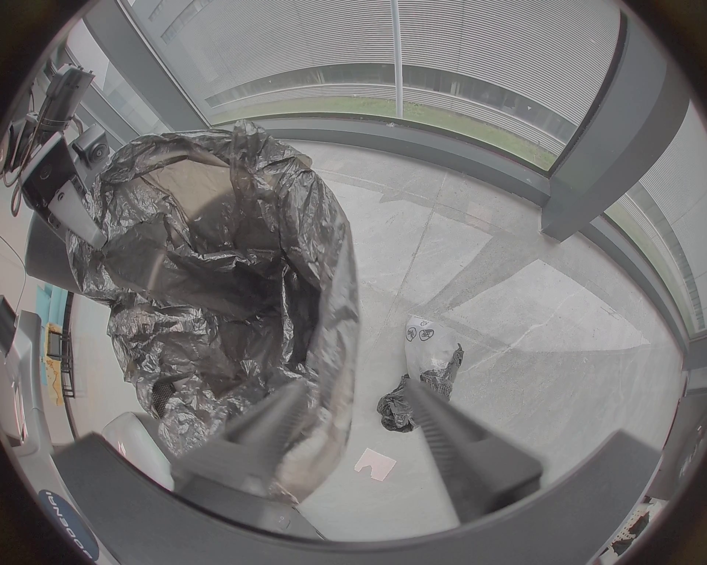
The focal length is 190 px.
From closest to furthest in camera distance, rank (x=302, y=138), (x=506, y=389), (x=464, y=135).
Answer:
(x=506, y=389) → (x=464, y=135) → (x=302, y=138)

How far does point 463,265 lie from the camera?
13.71 inches

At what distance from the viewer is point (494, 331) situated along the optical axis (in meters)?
0.298

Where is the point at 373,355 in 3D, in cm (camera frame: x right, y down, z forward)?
(3.7, 13.1, 32.8)

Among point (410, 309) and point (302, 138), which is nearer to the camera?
point (410, 309)

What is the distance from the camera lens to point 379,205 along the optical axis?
16.44 inches

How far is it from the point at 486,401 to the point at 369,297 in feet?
0.984

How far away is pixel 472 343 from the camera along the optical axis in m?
0.300

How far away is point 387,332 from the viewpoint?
1.095ft

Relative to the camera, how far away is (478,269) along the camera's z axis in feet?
1.114

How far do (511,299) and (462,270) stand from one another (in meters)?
0.120

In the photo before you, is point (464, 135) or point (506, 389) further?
point (464, 135)

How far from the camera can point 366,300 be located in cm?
36.1

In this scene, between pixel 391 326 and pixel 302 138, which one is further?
pixel 302 138

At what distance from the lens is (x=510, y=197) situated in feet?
1.188

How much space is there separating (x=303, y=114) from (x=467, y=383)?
846mm

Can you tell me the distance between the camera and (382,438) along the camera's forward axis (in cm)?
28.2

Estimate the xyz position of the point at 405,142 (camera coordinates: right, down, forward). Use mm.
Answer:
(134, -352, 404)

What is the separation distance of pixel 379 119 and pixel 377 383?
64.8 cm

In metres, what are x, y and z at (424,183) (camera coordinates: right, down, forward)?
(0.174, -0.240, 0.413)

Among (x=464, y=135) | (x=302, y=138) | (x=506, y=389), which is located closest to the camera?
(x=506, y=389)

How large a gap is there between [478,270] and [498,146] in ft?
1.129

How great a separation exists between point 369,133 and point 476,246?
0.393m
